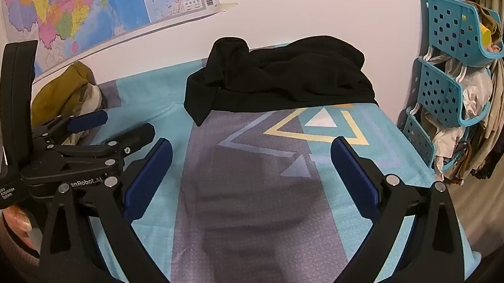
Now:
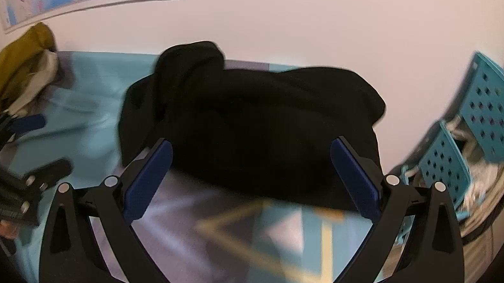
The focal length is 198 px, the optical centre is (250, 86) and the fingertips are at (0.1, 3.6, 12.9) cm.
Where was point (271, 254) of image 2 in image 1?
[318, 132]
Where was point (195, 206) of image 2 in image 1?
[259, 123]
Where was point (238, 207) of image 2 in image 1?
[286, 115]
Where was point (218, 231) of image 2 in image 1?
[279, 129]
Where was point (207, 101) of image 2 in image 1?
[249, 64]
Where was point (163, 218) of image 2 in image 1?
[239, 138]
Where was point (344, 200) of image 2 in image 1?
[349, 97]
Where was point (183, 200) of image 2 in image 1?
[250, 123]
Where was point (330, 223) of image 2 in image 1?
[346, 110]
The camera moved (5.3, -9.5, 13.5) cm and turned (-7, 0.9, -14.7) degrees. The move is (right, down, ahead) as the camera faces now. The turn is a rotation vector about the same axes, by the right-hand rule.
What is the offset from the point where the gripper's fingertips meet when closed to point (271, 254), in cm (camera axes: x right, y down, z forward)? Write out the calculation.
Match in image 1: (318, 132)
Lens distortion: too large to triangulate
Depth by eye ≈ 12.5 cm
Right of the camera ≈ 1.8 cm
Down from the camera ≈ 14.6 cm
From the fingertips = (right, down, depth) − fingertips = (1.8, 14.6, 12.5) − (0.1, 3.6, 12.9) = (1.7, 11.0, -0.4) cm
Between the fingers? no
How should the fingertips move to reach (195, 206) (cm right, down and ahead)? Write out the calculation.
Match in image 1: (259, 123)
Lens distortion: too large to triangulate
Depth by eye ≈ 15.9 cm
Right of the camera ≈ -5.2 cm
Down from the camera ≈ 11.5 cm
From the fingertips = (right, down, depth) − fingertips = (-5.2, 11.5, 15.9) − (0.1, 3.6, 12.9) = (-5.3, 7.9, 3.0) cm
Between the fingers? no
